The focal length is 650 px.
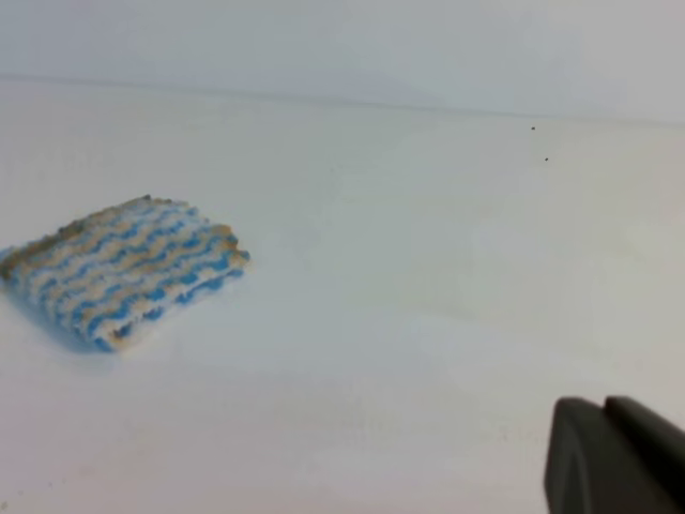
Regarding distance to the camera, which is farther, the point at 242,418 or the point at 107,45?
the point at 107,45

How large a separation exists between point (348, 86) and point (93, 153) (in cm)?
23.2

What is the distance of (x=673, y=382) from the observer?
1.194ft

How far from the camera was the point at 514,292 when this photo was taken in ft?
1.31

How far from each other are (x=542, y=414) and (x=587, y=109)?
375 mm

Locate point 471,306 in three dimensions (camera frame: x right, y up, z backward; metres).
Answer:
(0.083, -0.018, -0.384)

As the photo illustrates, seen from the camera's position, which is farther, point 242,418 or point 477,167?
point 477,167

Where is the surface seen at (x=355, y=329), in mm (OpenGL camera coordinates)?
(14, -29, -356)

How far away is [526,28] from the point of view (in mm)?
556

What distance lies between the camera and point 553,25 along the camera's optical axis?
1.822ft

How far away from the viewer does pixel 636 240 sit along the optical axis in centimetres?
46.0

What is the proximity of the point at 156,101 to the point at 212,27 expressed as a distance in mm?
79

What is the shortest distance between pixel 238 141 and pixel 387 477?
0.29 meters

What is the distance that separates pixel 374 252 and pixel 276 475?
167mm

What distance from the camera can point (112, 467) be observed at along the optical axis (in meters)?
0.28

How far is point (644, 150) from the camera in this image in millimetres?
559

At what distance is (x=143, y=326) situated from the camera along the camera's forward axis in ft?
1.09

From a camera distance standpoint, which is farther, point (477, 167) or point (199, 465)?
point (477, 167)

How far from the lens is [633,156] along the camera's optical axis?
0.55 m

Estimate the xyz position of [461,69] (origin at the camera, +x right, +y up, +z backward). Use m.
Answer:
(0.115, 0.182, -0.575)

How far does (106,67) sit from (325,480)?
0.42 meters
